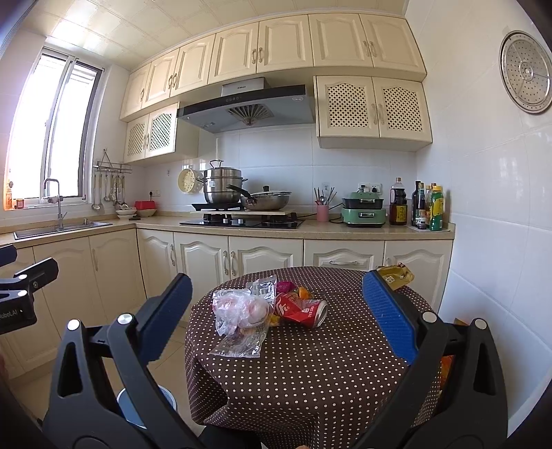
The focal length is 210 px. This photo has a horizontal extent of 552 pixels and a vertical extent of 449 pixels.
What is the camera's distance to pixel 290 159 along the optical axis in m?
1.600

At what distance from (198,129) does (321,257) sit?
1.577 metres

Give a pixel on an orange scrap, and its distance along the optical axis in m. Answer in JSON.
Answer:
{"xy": [304, 293], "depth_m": 0.463}

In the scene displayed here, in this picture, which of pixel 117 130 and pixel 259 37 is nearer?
pixel 259 37

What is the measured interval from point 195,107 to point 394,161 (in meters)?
1.470

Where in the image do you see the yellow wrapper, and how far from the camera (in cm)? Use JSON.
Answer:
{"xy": [395, 275], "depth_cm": 50.1}

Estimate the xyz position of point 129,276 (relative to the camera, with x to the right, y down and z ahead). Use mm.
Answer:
(-1095, 472, 1245)

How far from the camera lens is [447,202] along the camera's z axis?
90.9cm

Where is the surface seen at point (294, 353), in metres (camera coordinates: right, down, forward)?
(0.028, 0.232, 0.298)

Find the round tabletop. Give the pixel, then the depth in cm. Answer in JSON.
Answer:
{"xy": [311, 373], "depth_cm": 24.5}

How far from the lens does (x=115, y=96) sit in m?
1.440

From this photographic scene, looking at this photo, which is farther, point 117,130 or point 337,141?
point 117,130

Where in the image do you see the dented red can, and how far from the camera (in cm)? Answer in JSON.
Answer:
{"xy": [302, 309], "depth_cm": 38.4}

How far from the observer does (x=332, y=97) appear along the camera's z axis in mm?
1183

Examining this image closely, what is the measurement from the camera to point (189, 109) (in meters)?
1.245

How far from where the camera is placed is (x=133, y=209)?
5.489 ft

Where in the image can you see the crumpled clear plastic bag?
[240, 311]

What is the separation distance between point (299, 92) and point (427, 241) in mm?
1048

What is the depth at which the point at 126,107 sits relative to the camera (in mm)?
1534

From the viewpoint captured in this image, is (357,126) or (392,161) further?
(392,161)

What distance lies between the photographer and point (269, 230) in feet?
3.558

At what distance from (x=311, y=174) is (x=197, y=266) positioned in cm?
102.2
